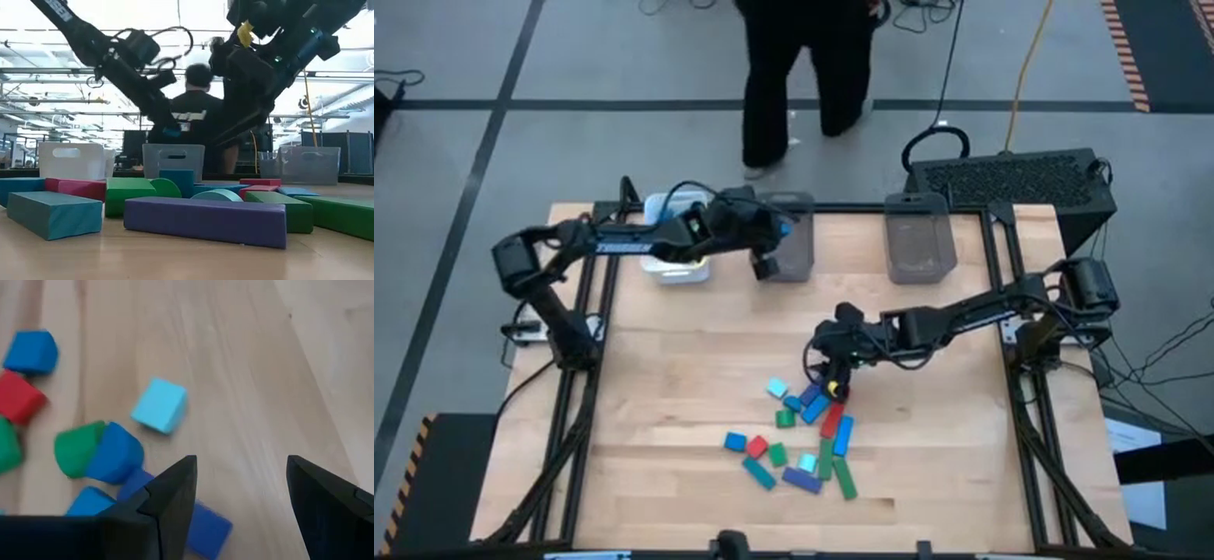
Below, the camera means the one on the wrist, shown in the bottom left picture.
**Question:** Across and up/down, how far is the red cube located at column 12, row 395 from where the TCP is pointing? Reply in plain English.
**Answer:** In the wrist camera view, aligning the jaws with the red cube located at column 12, row 395 takes a move of 0.171 m left and 0.006 m up.

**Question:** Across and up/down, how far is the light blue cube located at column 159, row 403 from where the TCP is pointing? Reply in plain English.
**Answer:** In the wrist camera view, aligning the jaws with the light blue cube located at column 159, row 403 takes a move of 0.053 m left and 0.002 m up.

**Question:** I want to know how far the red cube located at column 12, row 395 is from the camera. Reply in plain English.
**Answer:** The z-distance from the camera to the red cube located at column 12, row 395 is 0.195 m.

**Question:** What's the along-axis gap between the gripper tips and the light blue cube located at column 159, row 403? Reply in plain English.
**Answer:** The axial distance from the jaws to the light blue cube located at column 159, row 403 is 0.082 m.

